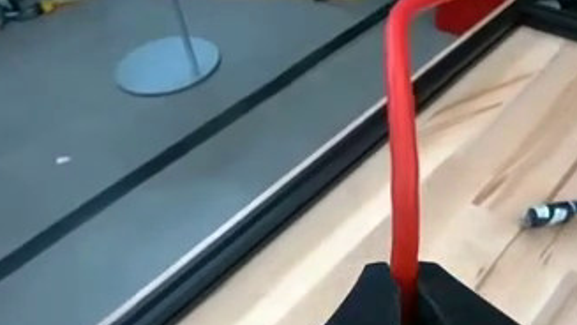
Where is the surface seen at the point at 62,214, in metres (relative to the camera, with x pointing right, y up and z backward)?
(-0.658, -0.156, -1.730)

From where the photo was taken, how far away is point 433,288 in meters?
0.088

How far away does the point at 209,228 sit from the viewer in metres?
1.595

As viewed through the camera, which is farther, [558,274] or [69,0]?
[69,0]

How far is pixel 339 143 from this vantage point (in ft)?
1.564

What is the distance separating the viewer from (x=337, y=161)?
469mm

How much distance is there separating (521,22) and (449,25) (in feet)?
5.444

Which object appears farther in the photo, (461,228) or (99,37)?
(99,37)

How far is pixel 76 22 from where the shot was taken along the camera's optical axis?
270.8cm

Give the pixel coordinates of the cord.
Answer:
[399, 135]

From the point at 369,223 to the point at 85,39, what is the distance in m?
2.403

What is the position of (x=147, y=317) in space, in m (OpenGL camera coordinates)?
(-0.092, -0.101, -0.377)

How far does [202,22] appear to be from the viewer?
2.566 metres

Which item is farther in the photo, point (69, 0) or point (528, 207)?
point (69, 0)

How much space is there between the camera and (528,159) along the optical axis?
46.1 cm

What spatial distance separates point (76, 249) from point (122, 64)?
0.942 m

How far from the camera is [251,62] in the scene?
7.381 feet

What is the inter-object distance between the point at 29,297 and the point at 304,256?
131.1 centimetres
